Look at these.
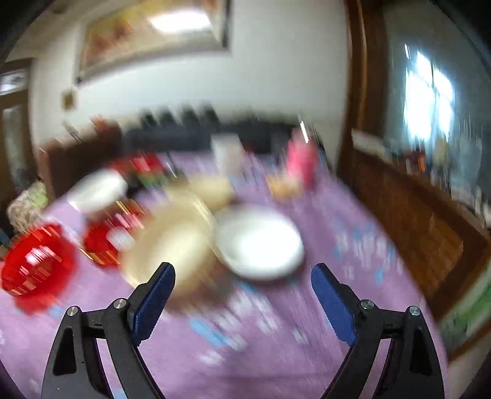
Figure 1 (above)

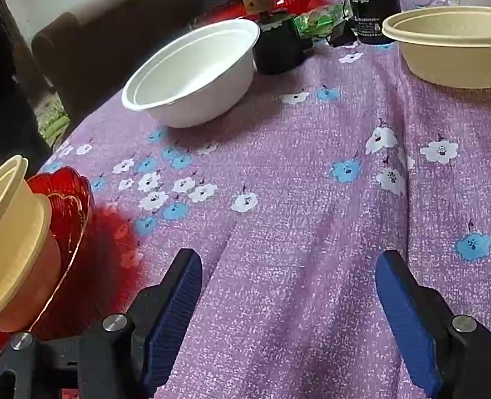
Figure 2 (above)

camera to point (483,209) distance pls That's 0.152 metres.
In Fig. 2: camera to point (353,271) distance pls The camera is 0.161 metres from point (353,271).
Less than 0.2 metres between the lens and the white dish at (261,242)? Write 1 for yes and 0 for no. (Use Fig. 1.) 0
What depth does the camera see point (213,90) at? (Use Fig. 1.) Close to 1.425 metres.
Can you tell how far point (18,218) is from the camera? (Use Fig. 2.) I'd estimate 0.179 metres.
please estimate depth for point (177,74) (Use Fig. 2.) That's 0.360 metres.
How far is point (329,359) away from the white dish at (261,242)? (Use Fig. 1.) ~0.207 metres
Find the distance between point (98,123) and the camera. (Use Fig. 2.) 0.414 metres or so.
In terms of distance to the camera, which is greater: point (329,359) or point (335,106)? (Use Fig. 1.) Looks like point (335,106).
